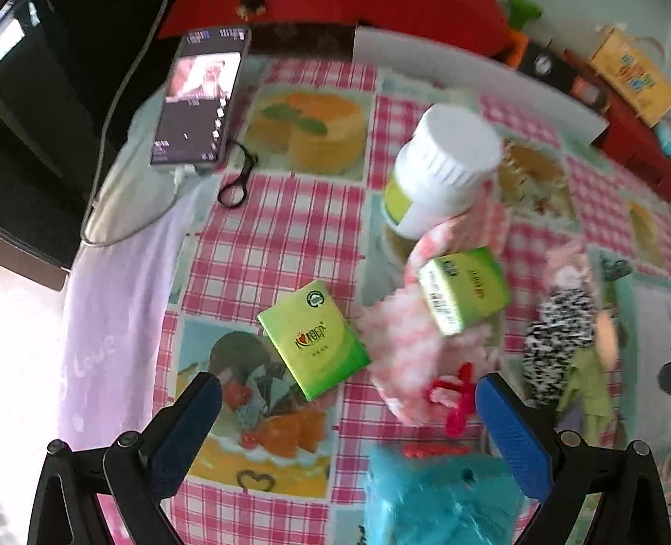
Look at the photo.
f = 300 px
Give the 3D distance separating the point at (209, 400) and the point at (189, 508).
205 millimetres

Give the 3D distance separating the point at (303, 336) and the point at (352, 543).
190 millimetres

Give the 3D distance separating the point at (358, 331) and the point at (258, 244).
113 millimetres

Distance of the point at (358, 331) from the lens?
229 millimetres

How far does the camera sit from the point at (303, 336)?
207 millimetres

